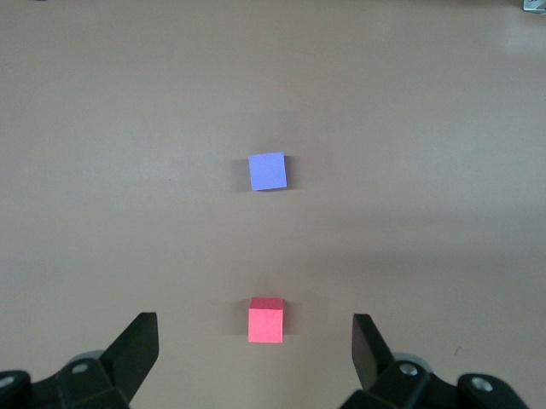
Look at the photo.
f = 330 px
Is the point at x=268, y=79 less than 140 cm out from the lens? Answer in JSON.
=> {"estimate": true}
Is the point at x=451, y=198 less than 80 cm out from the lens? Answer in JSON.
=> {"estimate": true}
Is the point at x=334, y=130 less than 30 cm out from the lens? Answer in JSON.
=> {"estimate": false}
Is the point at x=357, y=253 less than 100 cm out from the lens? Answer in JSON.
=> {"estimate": true}
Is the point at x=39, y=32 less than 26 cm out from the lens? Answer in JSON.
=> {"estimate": false}
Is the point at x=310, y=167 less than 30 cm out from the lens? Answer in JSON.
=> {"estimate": false}
